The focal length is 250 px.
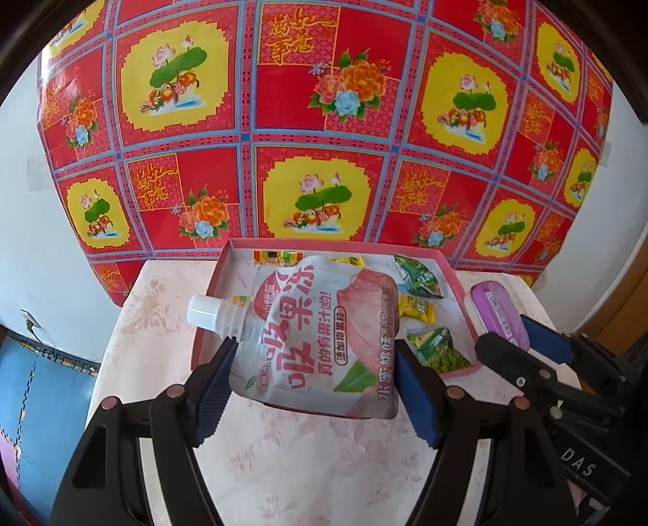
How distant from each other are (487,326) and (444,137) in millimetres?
200

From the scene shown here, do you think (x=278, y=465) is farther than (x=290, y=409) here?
Yes

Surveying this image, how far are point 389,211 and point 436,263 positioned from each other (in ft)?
0.353

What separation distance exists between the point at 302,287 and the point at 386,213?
20.3 cm

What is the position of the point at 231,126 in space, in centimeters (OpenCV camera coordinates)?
(-7.7, -13.9, 19.1)

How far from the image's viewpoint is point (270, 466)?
14.6 cm

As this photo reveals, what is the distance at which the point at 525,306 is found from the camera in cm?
29.2

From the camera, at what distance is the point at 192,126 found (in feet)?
0.601

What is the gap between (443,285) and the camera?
292mm

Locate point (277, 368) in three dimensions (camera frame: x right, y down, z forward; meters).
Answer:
(-0.014, 0.036, 0.089)

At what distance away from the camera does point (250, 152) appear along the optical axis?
0.214 meters

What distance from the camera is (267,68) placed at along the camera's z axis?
15.5 centimetres

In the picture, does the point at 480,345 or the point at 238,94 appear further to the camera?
the point at 238,94

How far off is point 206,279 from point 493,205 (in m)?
0.386

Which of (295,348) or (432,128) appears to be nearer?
(295,348)

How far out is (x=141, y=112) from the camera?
158 millimetres

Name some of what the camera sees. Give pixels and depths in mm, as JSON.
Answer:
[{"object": "white-capped pink jelly pouch", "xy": [320, 340], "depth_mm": 100}, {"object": "patterned wall cloth", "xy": [324, 121], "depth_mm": 197}]

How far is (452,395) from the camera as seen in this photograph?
0.069m
